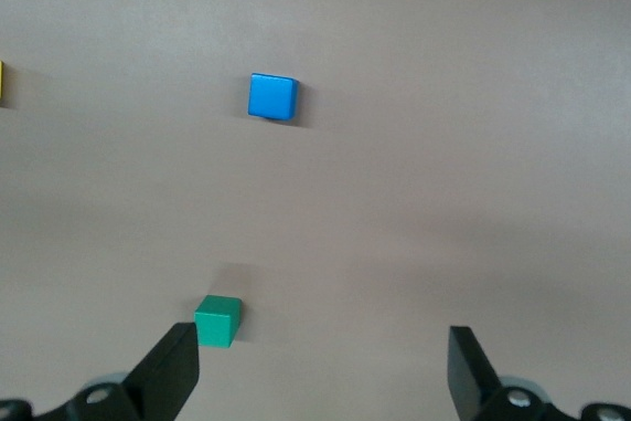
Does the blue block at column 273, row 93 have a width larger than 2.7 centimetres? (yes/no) Yes.
